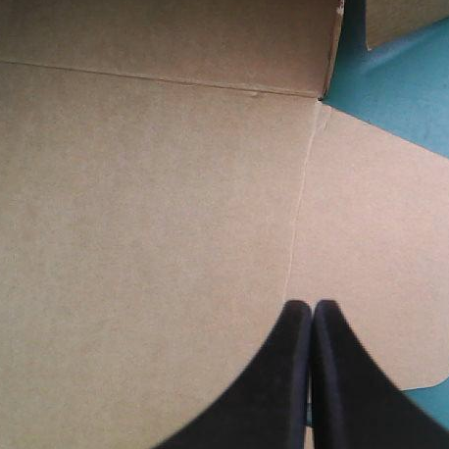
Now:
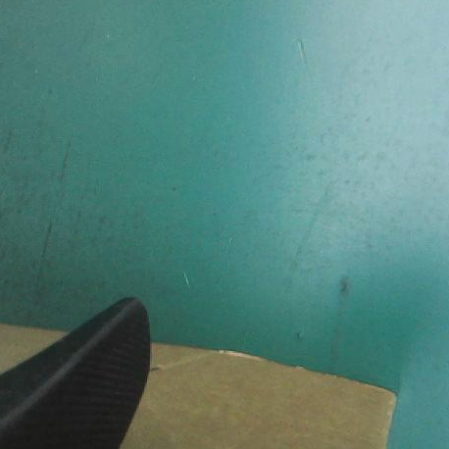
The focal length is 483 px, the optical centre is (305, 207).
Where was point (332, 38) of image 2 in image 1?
out of view
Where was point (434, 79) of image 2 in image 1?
out of view
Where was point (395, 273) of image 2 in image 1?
out of view
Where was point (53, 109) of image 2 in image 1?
out of view
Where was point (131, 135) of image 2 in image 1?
out of view
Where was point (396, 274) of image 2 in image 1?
out of view
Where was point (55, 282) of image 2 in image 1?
out of view
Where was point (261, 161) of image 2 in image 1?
out of view
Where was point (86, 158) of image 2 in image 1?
out of view
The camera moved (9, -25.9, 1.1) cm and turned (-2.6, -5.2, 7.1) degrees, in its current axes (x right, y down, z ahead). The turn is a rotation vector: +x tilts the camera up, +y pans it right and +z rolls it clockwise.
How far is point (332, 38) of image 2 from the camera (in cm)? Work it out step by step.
Match in image 1: out of view, so can't triangulate
Estimated depth ≈ 28.6 cm
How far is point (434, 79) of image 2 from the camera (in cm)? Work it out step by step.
Match in image 1: out of view, so can't triangulate
Estimated depth ≈ 27.0 cm
